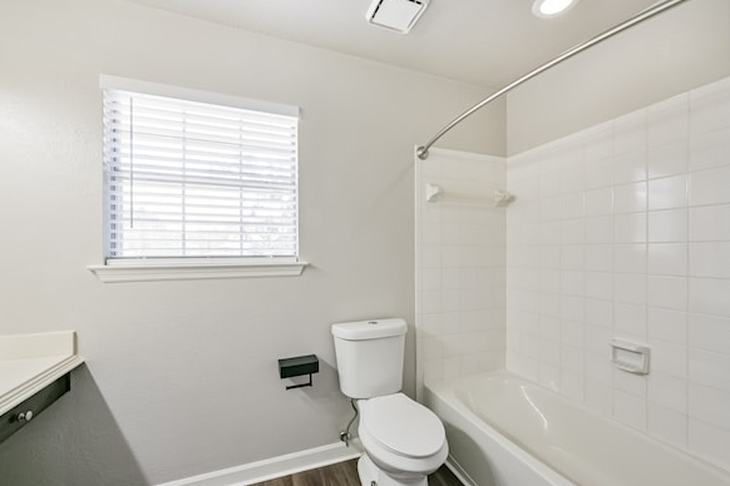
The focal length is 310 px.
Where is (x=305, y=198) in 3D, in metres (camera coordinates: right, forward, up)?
(-0.32, 1.72, 0.24)

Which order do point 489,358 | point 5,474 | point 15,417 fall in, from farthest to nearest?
point 489,358, point 5,474, point 15,417

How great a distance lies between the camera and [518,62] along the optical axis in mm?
1853

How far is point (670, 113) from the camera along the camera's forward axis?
131 cm

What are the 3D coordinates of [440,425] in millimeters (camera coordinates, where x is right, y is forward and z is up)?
(346, 1369, -826)

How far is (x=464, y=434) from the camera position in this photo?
1.56 metres

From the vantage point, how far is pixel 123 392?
1.45 m

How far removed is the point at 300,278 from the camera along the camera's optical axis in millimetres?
1707

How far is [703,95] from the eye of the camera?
1.21m

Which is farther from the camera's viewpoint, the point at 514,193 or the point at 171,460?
the point at 514,193

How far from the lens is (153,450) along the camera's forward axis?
149 cm

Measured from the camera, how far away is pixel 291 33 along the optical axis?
65.0 inches

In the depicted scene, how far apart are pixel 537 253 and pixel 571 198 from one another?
384 millimetres

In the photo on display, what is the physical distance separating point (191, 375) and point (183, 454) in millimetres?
384

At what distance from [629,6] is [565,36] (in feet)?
0.89

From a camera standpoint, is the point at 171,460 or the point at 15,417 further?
the point at 171,460

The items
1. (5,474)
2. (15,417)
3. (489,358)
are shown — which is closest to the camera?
(15,417)

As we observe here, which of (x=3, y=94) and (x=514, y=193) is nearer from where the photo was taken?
(x=3, y=94)

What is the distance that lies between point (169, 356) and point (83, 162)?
0.95 metres

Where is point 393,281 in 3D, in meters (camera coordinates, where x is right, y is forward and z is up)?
(0.18, 1.88, -0.24)

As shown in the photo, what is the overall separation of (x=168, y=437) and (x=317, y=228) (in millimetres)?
1242

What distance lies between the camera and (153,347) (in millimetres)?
1489

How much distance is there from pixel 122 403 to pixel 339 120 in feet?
5.77
